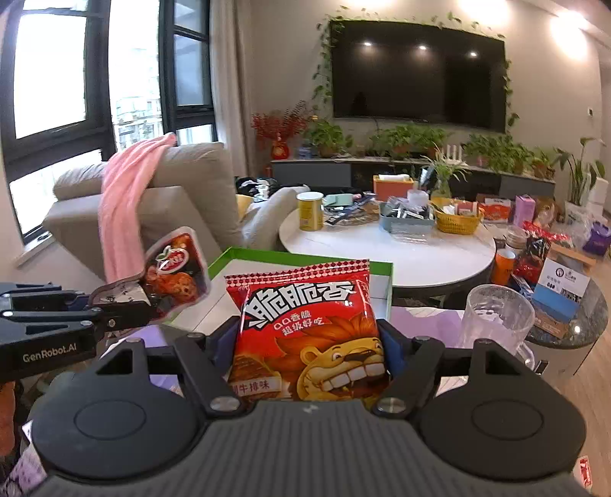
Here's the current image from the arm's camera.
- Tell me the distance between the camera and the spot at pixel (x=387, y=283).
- The depth of the spot at pixel (x=387, y=283) is 42.1 centimeters.
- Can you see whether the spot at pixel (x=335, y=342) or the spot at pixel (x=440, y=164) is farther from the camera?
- Out of the spot at pixel (x=335, y=342) and the spot at pixel (x=440, y=164), the one further from the camera is the spot at pixel (x=440, y=164).
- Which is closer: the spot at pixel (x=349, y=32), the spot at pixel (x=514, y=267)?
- Comparing the spot at pixel (x=349, y=32) with the spot at pixel (x=514, y=267), the nearer to the camera is the spot at pixel (x=514, y=267).
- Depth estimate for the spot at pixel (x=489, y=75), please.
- The distance between the lens and the spot at pixel (x=489, y=75) is 174.4 centimeters.
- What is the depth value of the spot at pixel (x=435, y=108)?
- Looking through the camera, the spot at pixel (x=435, y=108) is about 203.3 centimeters away.
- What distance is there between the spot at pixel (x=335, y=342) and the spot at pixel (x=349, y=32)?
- The direct distance between the spot at pixel (x=335, y=342) and the spot at pixel (x=349, y=32) works out to 262.3 centimeters.
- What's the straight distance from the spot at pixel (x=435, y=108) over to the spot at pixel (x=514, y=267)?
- The spot at pixel (x=435, y=108) and the spot at pixel (x=514, y=267) are 188.7 centimeters apart.
